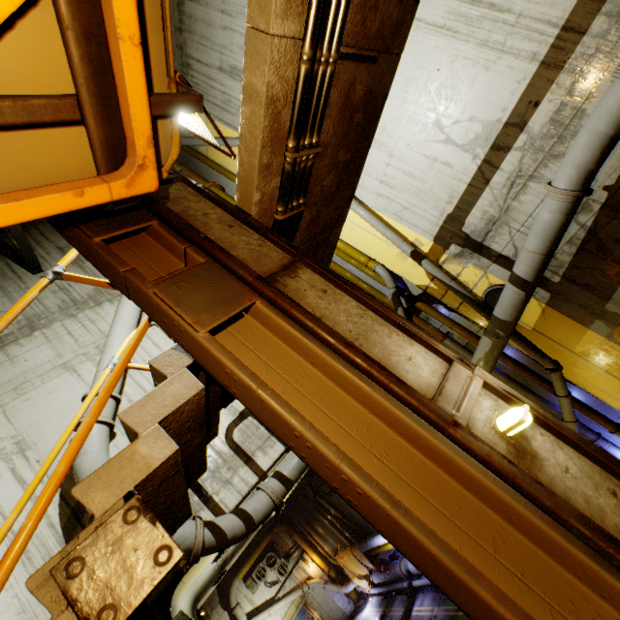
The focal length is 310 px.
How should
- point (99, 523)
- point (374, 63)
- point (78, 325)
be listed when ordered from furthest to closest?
point (78, 325), point (374, 63), point (99, 523)

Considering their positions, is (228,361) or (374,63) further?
(374,63)

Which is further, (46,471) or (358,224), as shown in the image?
(358,224)

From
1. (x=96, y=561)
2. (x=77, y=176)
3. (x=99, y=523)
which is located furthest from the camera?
(x=77, y=176)

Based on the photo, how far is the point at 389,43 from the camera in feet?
9.66

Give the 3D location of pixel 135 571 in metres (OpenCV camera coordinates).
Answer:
(-0.89, 1.33, 1.58)

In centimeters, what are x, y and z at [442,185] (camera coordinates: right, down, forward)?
(301, -283, 705)

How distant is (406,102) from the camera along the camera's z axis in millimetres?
6707

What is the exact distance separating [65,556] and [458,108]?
26.9ft

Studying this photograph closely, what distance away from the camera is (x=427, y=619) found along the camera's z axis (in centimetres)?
1182

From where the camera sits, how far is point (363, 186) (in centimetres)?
820

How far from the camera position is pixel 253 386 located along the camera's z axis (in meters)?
1.55

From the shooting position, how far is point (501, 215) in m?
6.62

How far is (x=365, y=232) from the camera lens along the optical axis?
883 centimetres

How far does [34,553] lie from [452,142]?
10.4m

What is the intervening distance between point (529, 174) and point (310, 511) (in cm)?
2388

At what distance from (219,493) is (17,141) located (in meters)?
6.50

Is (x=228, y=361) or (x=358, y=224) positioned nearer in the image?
(x=228, y=361)

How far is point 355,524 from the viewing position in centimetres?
1806

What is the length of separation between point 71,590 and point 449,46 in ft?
28.1

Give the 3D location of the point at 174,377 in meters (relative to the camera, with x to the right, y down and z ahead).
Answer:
(-1.04, 0.52, 2.39)

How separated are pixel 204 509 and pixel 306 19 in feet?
23.8

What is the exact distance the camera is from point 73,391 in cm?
692
